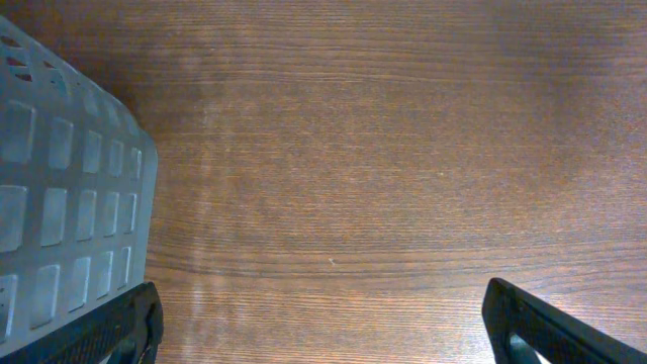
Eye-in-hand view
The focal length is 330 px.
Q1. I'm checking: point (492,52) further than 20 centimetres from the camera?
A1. yes

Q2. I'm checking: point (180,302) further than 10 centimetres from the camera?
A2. yes

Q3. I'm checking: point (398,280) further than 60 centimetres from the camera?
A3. no

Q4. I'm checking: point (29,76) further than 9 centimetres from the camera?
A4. yes

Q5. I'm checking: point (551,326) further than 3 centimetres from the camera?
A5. yes

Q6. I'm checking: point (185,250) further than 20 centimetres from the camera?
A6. yes

